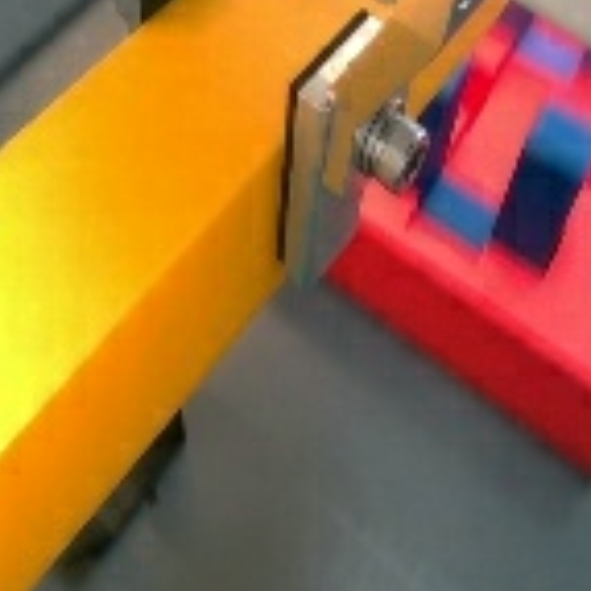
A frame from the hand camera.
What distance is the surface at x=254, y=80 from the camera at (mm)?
Approx. 133mm
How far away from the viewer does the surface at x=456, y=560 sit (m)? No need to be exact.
Approx. 0.34m
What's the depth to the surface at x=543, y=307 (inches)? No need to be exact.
Approx. 14in
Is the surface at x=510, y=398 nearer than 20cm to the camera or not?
No
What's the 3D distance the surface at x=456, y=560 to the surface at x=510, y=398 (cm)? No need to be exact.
Approx. 8cm
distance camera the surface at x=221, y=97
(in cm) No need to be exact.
Approx. 13cm
